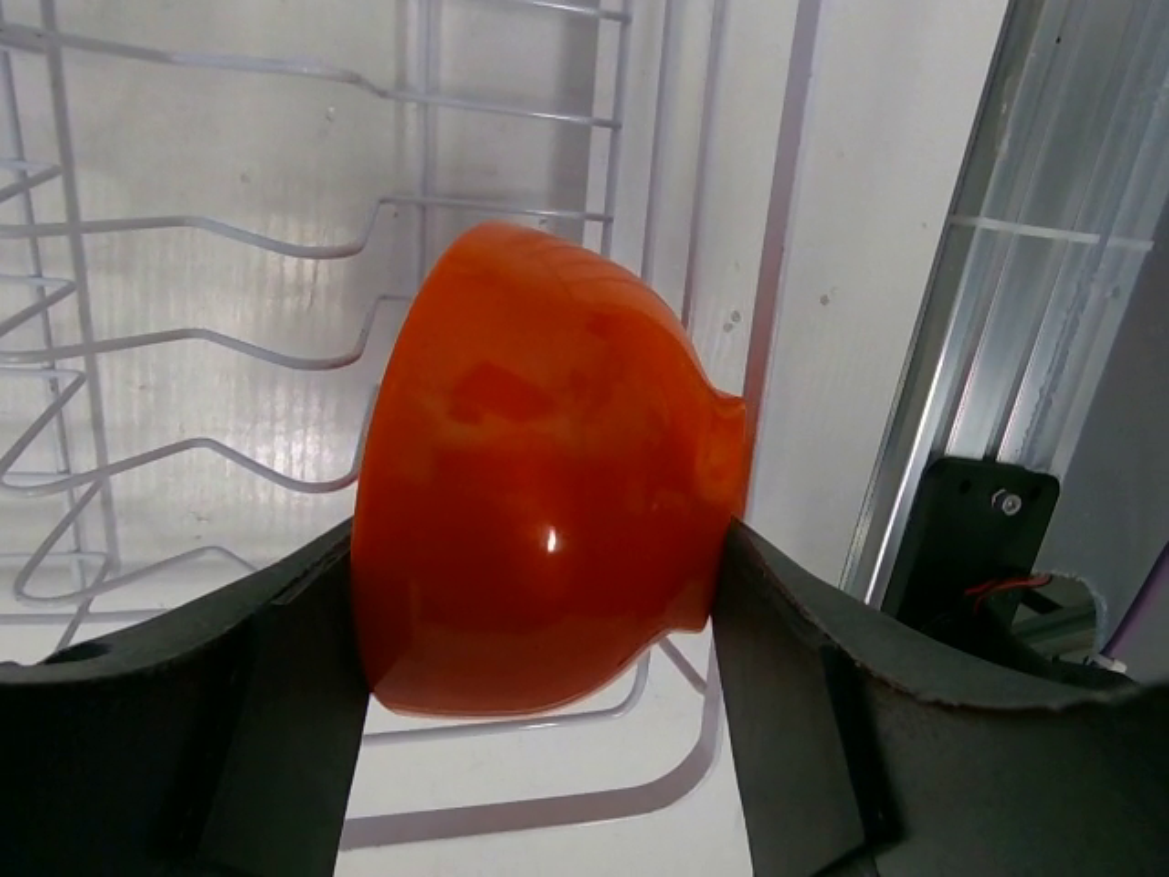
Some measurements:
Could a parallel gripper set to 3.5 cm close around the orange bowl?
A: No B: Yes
A
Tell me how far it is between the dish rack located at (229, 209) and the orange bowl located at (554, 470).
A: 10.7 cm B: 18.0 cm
B
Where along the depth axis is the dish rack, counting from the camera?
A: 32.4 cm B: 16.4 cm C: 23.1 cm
C
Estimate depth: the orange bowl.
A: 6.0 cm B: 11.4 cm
B
